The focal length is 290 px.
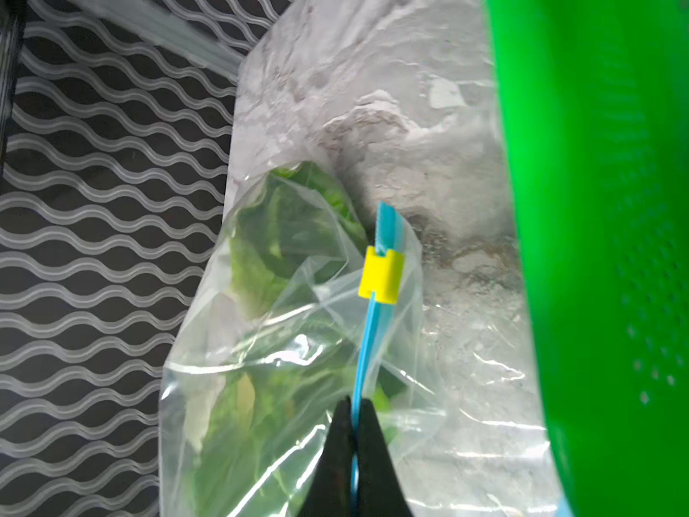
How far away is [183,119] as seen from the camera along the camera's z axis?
59.2cm

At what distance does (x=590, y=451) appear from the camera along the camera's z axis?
60 millimetres

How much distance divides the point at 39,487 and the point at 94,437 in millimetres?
78

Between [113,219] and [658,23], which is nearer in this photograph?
[658,23]

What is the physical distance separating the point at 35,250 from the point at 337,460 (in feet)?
2.041

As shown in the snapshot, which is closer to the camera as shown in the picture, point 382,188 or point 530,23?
point 530,23

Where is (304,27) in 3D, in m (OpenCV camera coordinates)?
(-0.054, -0.294, 0.393)

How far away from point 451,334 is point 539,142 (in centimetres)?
14.2

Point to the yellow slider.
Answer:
(381, 277)

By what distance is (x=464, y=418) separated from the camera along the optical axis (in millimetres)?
179

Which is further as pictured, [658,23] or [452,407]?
[452,407]

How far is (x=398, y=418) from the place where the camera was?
0.191 m

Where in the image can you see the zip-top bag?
[269, 403]

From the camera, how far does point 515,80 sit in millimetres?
77

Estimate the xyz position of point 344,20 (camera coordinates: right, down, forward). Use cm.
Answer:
(0.1, -24.8, 32.1)

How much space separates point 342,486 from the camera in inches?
2.47

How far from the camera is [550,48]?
75mm

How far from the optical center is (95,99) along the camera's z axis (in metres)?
0.508

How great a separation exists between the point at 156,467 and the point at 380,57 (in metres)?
0.732
